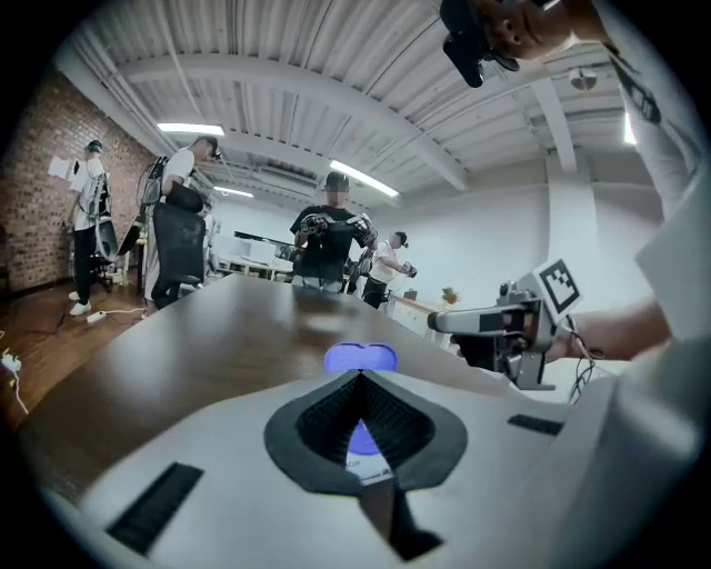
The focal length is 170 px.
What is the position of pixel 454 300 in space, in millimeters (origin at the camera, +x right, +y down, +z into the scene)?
(1243, 194, 1929)

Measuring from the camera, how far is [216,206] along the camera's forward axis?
4.070 m

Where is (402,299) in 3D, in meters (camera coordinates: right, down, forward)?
(0.572, 0.176, 2.005)

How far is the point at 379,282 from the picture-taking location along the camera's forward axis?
7.284 ft

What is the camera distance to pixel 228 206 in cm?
424.1

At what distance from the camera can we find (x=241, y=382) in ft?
0.637

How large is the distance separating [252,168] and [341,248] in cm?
405.5

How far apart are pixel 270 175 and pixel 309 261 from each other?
3.562 meters

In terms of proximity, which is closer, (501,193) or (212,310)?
(212,310)

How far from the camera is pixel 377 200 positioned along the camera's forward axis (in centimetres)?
421.4

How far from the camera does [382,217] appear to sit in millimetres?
4226

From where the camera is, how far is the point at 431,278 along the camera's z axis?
2.812 metres

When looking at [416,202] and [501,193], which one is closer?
[501,193]

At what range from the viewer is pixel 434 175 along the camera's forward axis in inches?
99.87

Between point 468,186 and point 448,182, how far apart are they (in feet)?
1.454

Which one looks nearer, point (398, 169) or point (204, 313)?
point (204, 313)

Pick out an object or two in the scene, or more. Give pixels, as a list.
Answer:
- office chair (178, 250)
- lid (360, 358)

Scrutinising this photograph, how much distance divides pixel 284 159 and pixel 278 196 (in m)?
2.499
